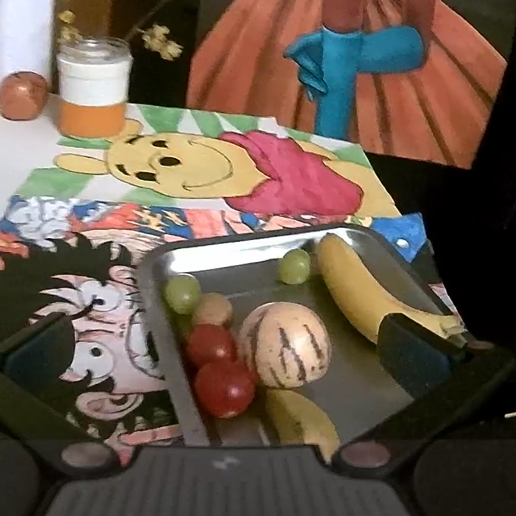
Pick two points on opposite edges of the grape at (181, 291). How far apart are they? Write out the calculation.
Physical span ~ 2.6 cm
Opposite edges: (181, 274), (181, 314)
Apparent span = 314 - 274 = 40 px
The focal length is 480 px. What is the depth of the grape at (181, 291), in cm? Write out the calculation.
Distance = focal length * physical span / apparent span = 480 * 2.6 / 40 = 31.2 cm
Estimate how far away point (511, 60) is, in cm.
78.4
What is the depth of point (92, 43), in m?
0.508
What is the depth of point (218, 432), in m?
0.230
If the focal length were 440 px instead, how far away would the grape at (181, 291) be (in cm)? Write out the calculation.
Distance = focal length * physical span / apparent span = 440 * 2.6 / 40 = 28.6 cm
